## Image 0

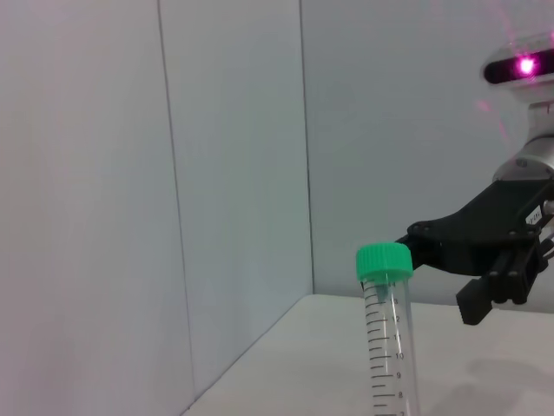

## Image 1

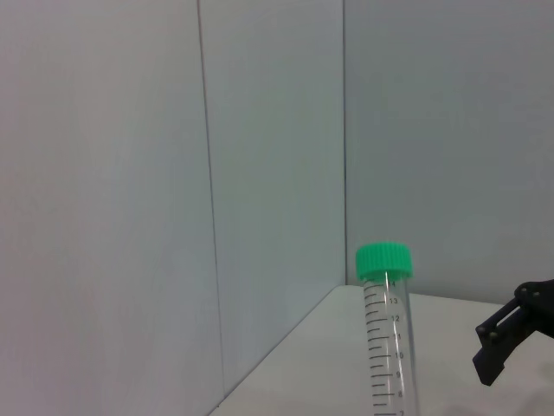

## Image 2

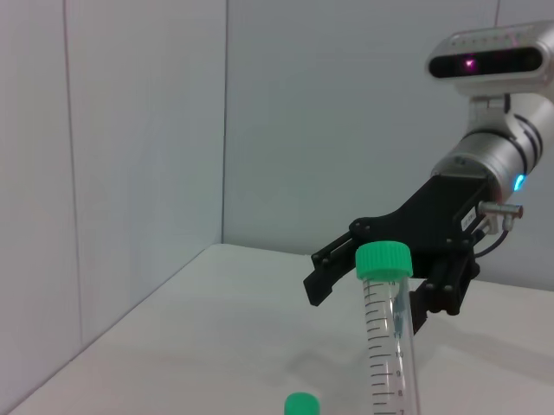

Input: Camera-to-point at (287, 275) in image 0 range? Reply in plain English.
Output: The point at (287, 275) in image 0 appears at a camera distance of 84.0 centimeters.
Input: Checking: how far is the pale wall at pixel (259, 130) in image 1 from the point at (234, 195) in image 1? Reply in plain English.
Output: In the real scene, the pale wall at pixel (259, 130) in image 1 and the point at (234, 195) in image 1 are separated by 8.7 centimeters, point to point.
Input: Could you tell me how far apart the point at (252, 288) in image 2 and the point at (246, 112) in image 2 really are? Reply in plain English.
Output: The point at (252, 288) in image 2 and the point at (246, 112) in image 2 are 29.0 centimeters apart.
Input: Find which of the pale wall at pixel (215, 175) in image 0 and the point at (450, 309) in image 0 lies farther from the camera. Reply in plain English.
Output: Of the pale wall at pixel (215, 175) in image 0 and the point at (450, 309) in image 0, the one with the larger depth is the point at (450, 309) in image 0.
